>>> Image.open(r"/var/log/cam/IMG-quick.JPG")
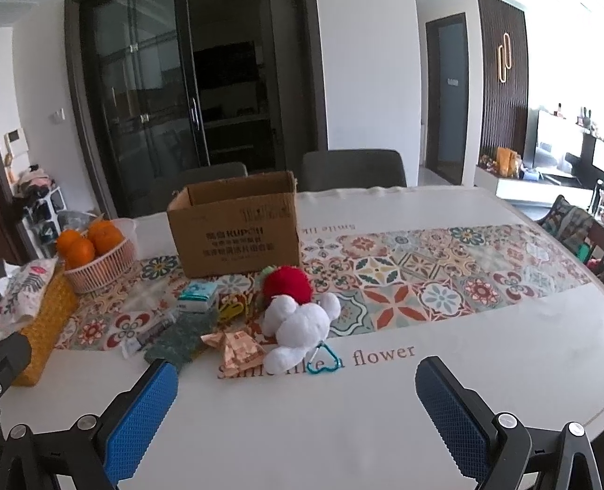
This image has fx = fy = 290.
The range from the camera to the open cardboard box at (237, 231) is fifty centimetres.
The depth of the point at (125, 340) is forty-one centimetres.
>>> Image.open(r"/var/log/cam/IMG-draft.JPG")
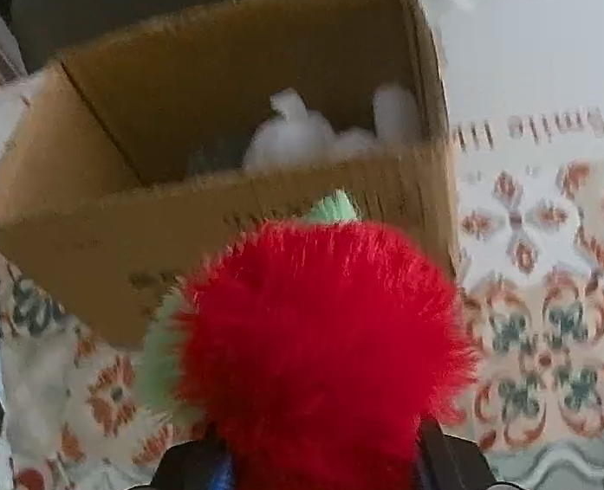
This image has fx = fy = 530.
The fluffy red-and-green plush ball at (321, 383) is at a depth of nine centimetres.
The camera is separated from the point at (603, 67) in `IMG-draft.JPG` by thirty-nine centimetres.
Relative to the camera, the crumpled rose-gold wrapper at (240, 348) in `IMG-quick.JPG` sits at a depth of thirty-six centimetres.
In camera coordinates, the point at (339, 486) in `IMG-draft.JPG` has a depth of nine centimetres.
